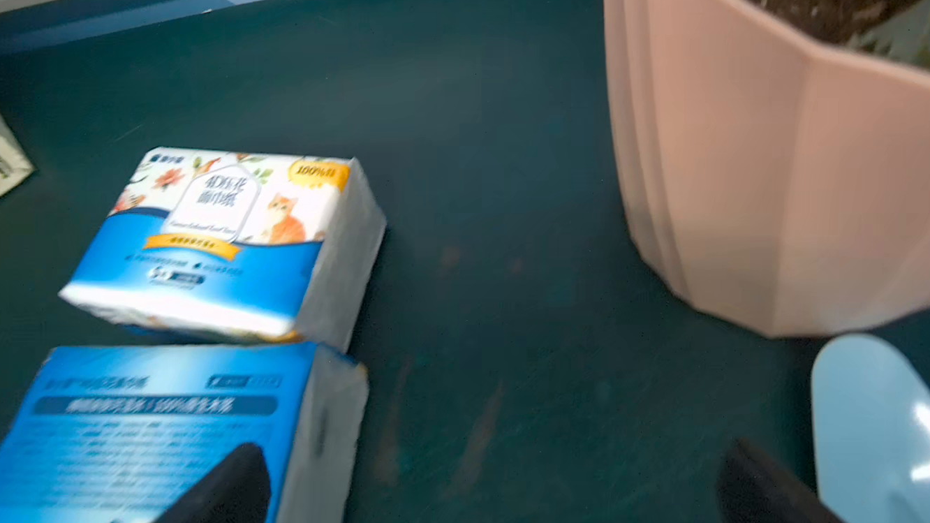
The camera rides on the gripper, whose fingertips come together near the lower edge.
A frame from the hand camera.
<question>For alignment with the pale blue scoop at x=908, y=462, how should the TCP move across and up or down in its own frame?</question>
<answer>It's 0.185 meters right and 0.095 meters down in the gripper's frame.</answer>
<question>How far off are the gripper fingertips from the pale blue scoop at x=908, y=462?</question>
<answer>0.221 meters in a straight line.</answer>
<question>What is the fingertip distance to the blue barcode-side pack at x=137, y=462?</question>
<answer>0.174 meters away.</answer>
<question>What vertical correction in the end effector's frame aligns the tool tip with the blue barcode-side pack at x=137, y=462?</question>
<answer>Move the gripper 0.082 meters down.</answer>
